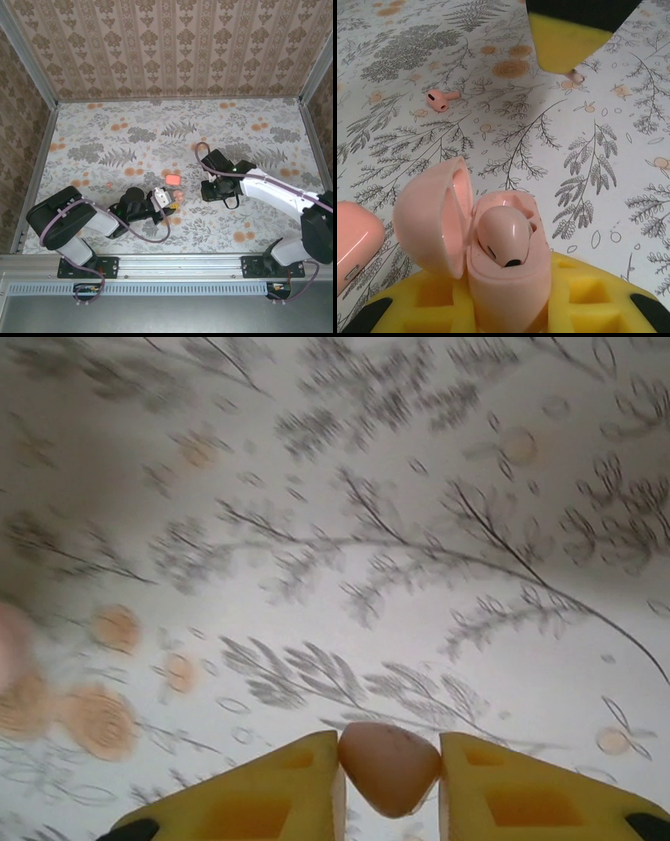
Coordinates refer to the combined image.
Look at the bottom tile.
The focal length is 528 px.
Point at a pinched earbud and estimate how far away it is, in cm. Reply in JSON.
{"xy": [387, 760], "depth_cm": 8.3}
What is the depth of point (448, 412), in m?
0.145
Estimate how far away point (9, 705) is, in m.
0.197
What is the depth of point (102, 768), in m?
0.194
